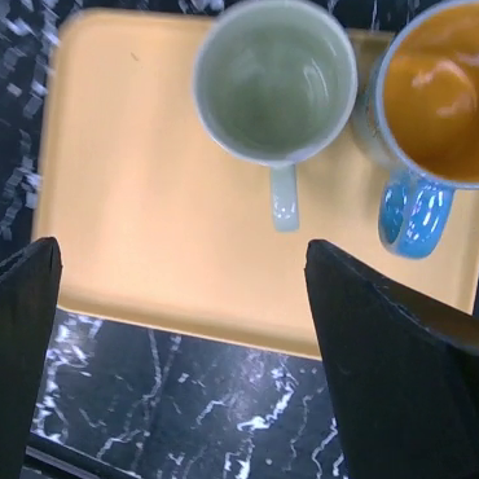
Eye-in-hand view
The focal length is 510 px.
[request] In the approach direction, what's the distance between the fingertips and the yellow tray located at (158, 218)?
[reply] The axial distance from the jaws to the yellow tray located at (158, 218) is 139 mm.
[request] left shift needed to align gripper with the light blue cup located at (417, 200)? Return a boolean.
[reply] False
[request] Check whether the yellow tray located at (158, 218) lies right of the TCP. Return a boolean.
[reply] False
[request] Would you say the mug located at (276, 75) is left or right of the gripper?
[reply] With respect to the fingers, the mug located at (276, 75) is located on the right.
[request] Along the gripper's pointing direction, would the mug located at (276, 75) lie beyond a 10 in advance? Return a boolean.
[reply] False
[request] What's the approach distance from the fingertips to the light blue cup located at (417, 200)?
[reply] Counting only the direction the gripper points, the light blue cup located at (417, 200) is ahead of the jaw tips by 69 mm.
